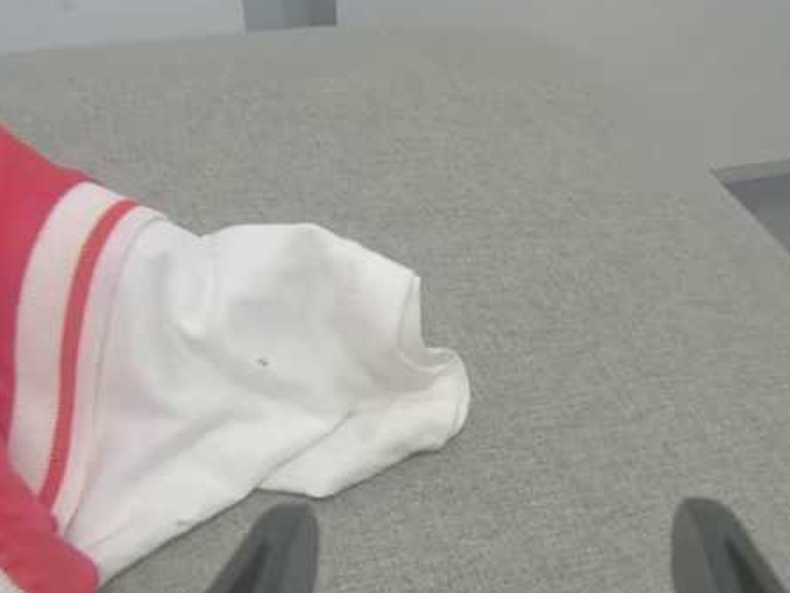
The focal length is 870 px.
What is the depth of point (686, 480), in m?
0.210
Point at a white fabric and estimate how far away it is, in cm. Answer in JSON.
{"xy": [274, 382], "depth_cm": 19.0}
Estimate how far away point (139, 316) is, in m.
0.182
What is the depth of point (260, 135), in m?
0.297
